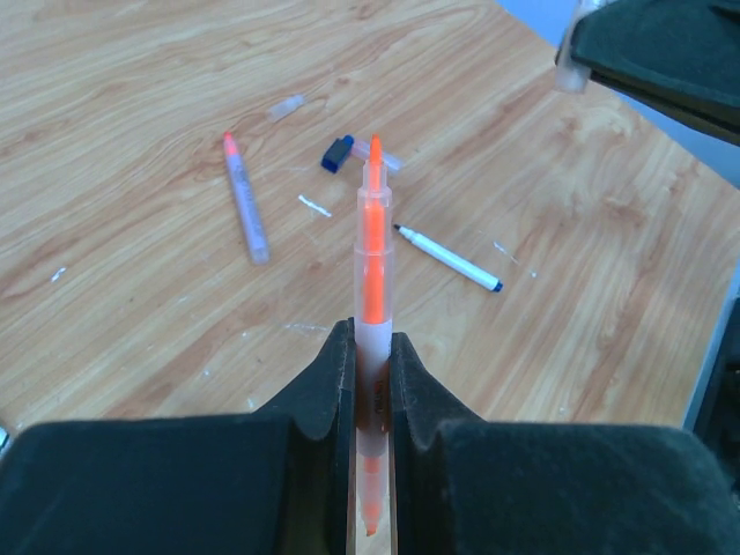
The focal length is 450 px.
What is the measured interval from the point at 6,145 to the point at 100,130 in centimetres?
5.1

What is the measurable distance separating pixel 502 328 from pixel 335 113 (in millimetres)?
211

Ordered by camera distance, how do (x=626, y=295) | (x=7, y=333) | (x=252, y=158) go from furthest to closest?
(x=626, y=295)
(x=252, y=158)
(x=7, y=333)

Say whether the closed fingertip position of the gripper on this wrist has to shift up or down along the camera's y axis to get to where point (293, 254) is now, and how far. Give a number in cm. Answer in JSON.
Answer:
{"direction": "up", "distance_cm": 3.6}

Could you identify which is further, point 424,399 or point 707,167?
point 707,167

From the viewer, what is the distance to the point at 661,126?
53.5cm

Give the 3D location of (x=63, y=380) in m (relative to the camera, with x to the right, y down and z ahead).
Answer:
(-0.157, 0.050, 0.223)

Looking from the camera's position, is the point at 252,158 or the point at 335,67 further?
the point at 335,67

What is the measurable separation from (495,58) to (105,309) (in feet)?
1.401

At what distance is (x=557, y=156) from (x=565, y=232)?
0.089 metres

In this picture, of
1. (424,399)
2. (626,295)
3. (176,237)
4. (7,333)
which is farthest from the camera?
(626,295)

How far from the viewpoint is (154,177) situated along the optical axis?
11.37 inches

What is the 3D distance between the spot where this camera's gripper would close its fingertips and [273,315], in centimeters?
13.5

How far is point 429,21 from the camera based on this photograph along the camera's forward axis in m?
0.460

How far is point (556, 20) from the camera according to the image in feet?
1.736

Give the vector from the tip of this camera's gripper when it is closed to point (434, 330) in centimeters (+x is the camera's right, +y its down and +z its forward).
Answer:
(3.8, 1.3, 14.7)

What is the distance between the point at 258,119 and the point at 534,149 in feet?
0.807

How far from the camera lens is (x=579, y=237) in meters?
0.376

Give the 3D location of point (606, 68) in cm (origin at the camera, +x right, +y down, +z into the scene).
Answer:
(6.5, -6.1, 12.7)

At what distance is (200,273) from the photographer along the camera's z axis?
26.9 centimetres

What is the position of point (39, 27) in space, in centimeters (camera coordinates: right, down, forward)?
(-23.9, -18.0, 31.7)

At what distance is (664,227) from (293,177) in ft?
1.118

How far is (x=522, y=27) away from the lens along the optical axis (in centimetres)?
50.9

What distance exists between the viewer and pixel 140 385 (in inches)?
9.13

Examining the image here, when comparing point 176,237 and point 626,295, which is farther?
point 626,295

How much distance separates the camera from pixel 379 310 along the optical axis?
4.39 inches

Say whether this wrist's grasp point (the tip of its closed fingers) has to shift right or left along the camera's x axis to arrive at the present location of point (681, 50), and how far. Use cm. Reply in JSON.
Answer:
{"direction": "right", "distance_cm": 8.5}
